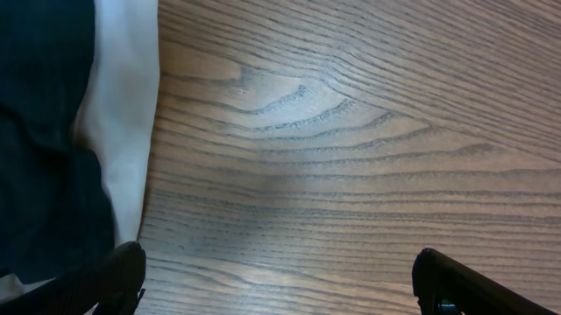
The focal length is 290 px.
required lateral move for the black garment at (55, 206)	left
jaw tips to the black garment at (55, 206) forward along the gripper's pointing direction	3.7 cm
